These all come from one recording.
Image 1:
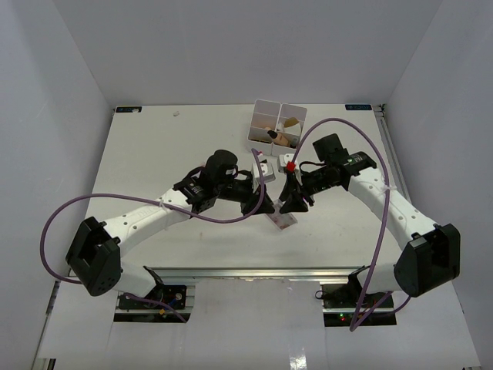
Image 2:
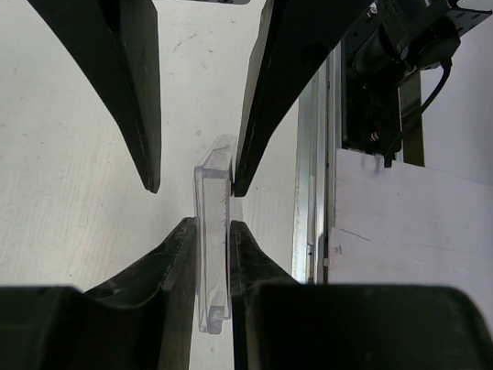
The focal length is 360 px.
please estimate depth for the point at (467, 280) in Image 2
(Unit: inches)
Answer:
15.7 in
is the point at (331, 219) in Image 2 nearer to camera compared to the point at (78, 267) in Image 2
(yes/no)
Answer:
No
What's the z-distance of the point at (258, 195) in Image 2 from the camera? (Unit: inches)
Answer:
14.3 in
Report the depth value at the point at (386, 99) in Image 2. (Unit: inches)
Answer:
17.1 in
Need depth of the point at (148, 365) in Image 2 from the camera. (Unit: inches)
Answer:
2.4 in
